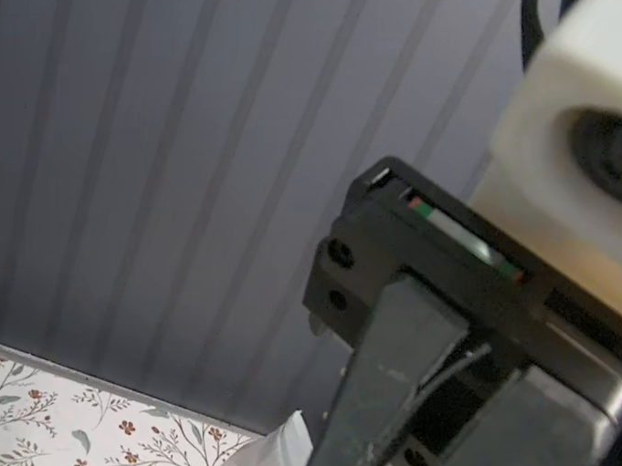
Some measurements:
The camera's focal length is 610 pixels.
How much distance separates the camera from pixel x=358, y=238?
Answer: The depth is 15.2 cm.
In the actual world, pixel x=358, y=238 is how far from pixel x=79, y=130?
Answer: It comes to 47.5 cm.
Pick the nearer of pixel x=159, y=377 and pixel x=79, y=130.
Answer: Looks like pixel x=79, y=130.
If I'm looking through this camera, how far away is pixel x=375, y=296?
Answer: Approximately 15.5 cm.
Which has the lower depth value, pixel x=390, y=216 or pixel x=336, y=97?
Answer: Pixel x=390, y=216 is the nearer one.
How far does pixel x=159, y=377 sit from pixel x=390, y=216?
Answer: Straight line: 58.3 cm.
